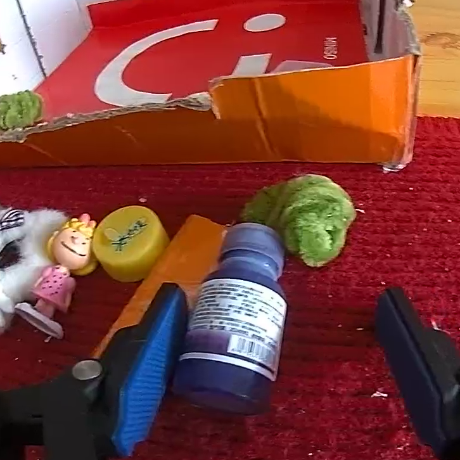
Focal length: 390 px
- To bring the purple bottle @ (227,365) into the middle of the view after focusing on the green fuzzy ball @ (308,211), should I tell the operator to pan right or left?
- Left.
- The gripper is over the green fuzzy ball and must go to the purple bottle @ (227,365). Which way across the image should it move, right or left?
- Left.
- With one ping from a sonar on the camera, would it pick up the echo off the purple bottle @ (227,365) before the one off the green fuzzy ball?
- Yes.
